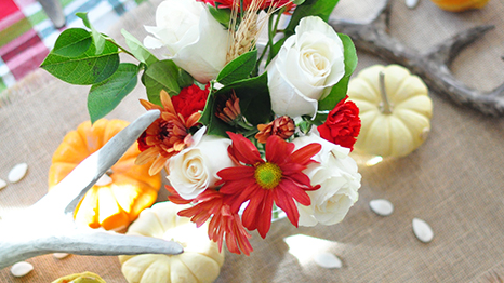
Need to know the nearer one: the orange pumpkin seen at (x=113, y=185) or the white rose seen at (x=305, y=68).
The white rose.
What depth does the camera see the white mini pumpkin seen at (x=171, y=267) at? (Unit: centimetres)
~53.4 cm.
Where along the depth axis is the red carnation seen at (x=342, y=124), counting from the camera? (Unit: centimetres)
~41.6 cm.
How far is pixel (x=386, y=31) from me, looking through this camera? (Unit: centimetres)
~65.2 cm.
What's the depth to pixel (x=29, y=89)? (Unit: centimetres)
~62.2 cm.
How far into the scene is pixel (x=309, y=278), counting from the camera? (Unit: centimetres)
~57.7 cm.
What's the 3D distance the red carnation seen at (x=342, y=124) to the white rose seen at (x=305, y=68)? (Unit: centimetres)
~4.7 cm.
